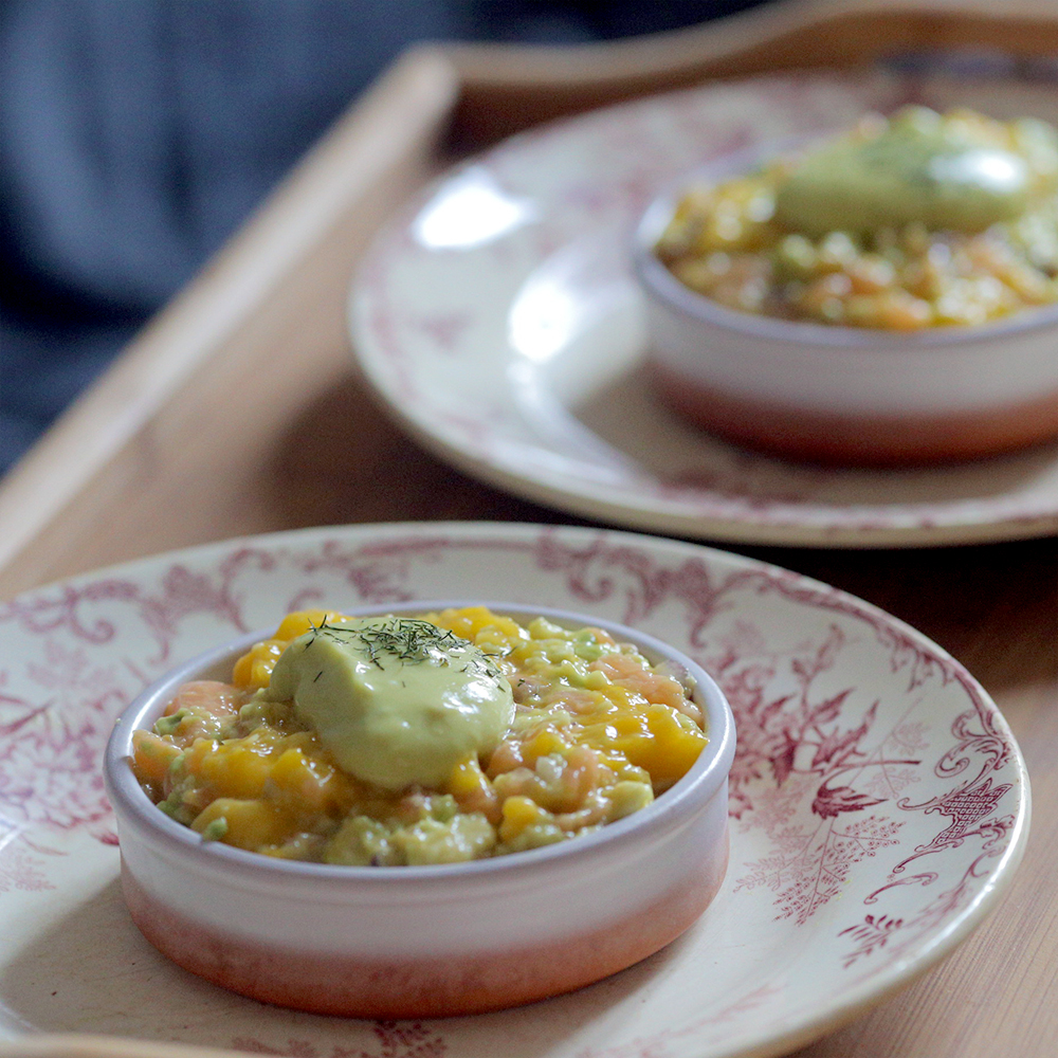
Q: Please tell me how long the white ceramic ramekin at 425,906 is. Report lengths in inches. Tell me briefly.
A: I'd put the white ceramic ramekin at 425,906 at 4.6 inches.
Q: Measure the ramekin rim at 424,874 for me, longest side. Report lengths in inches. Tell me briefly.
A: Somewhere around 4.9 inches.
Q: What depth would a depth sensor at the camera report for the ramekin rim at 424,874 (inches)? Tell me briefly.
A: The camera is 17.7 inches from the ramekin rim at 424,874.
